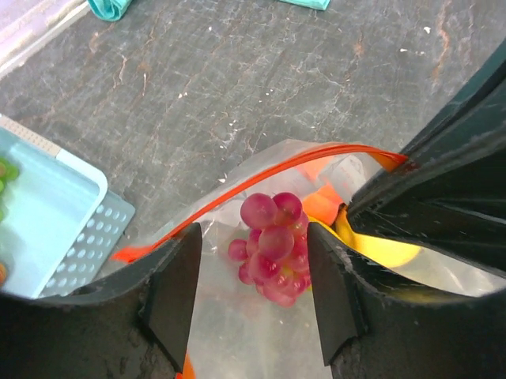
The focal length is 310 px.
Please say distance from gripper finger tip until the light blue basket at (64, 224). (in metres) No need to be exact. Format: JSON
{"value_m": 0.30}
